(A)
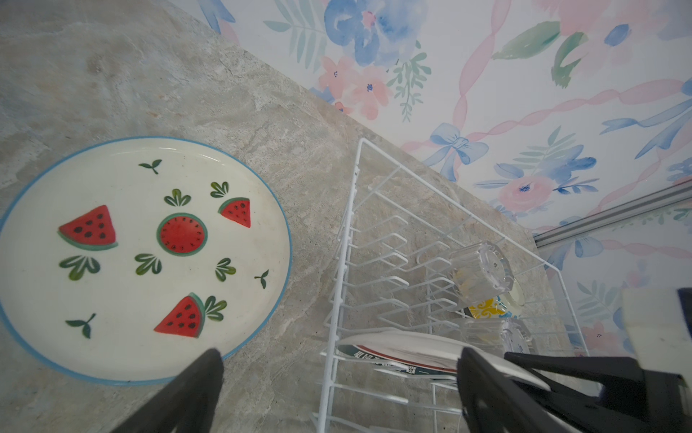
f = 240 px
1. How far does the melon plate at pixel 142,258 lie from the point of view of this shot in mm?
207
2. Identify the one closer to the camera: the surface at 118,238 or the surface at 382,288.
surface at 118,238
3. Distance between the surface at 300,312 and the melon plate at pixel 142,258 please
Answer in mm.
158
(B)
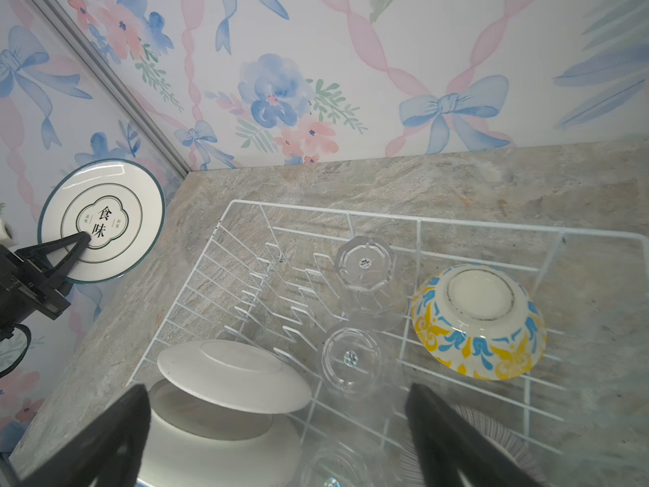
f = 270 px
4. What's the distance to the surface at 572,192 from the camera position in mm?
420
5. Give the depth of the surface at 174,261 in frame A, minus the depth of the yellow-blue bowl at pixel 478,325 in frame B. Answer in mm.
-66
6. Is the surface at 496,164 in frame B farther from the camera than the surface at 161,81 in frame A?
Yes
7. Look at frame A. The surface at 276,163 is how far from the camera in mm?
345
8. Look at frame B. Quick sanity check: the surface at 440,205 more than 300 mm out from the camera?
Yes
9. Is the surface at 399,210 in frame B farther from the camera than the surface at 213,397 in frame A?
Yes
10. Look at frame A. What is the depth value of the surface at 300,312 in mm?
279
